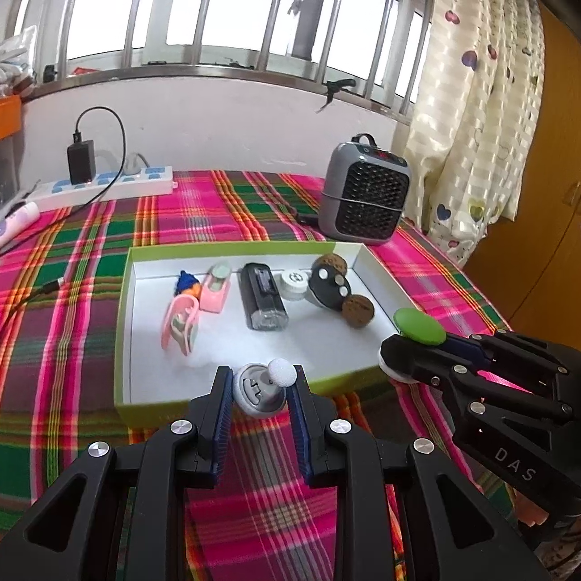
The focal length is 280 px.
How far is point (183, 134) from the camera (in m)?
0.473
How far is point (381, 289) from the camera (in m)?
0.263
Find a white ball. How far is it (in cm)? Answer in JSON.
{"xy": [282, 372], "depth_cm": 10.2}
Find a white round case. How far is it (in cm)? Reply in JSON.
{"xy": [294, 286], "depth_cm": 23.9}
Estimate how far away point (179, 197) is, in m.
0.382
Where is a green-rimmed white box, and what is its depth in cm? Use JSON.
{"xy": [124, 313], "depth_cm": 17.8}
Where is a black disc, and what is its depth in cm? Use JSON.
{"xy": [329, 286], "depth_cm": 24.6}
